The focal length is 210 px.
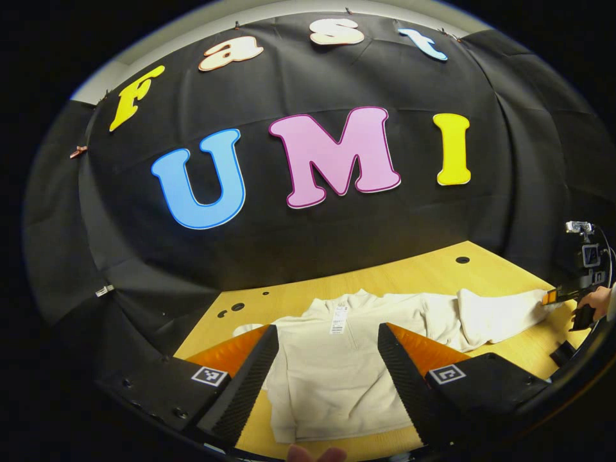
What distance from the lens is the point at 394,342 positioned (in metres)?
0.102

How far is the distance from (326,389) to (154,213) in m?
0.786

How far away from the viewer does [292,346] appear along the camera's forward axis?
1.325 feet

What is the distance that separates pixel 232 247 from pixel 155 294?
1.509ft

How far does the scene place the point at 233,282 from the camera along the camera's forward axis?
2.446 feet

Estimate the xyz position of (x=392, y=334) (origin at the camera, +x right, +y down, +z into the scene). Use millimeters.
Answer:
(55, 79, 113)

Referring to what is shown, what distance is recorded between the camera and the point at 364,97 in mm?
481

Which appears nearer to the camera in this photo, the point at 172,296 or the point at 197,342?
the point at 197,342

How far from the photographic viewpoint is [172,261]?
675mm

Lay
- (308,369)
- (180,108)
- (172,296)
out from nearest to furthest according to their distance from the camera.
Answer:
1. (308,369)
2. (180,108)
3. (172,296)

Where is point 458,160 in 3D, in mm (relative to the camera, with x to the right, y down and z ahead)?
(503, -281, 522)

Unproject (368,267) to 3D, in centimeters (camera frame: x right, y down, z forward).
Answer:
(21.8, 14.9, 70.7)

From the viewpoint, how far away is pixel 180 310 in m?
0.704

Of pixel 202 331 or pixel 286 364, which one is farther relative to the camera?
pixel 202 331

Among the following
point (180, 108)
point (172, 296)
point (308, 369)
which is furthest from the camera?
point (172, 296)

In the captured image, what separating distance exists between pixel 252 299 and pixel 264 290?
0.065 meters

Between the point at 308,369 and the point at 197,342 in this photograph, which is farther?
the point at 197,342

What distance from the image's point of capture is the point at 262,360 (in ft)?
0.324

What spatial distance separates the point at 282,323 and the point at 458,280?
523 mm

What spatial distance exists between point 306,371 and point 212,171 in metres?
0.637

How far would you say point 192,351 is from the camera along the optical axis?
17.49 inches

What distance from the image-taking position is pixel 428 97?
45.0 centimetres

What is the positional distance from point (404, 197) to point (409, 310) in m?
0.388
